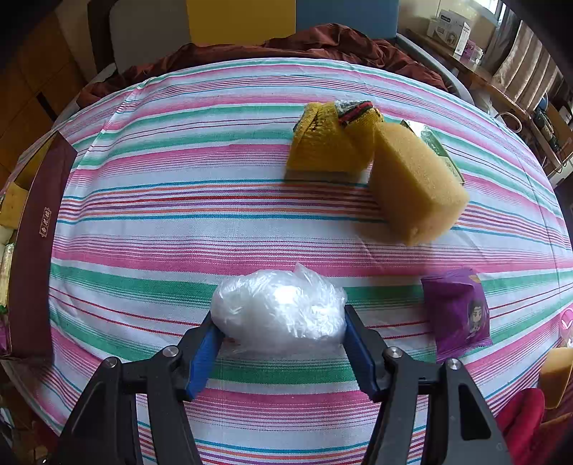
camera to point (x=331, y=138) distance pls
13.2 cm

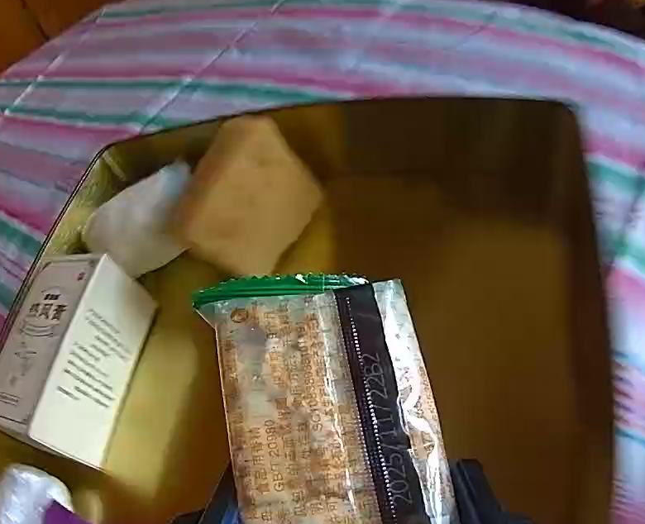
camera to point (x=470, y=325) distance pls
21.4 cm

